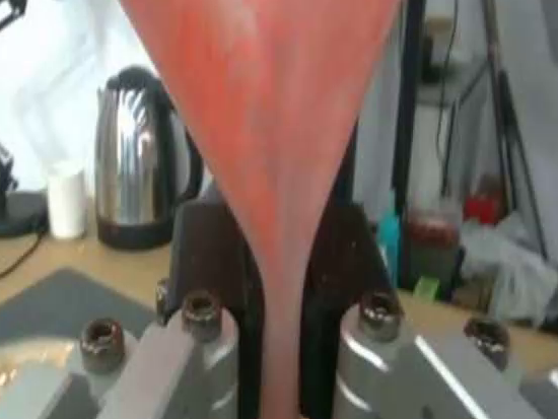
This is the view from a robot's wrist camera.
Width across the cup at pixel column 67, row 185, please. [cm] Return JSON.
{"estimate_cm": 6.9}
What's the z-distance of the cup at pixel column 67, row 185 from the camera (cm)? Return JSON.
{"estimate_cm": 89.0}
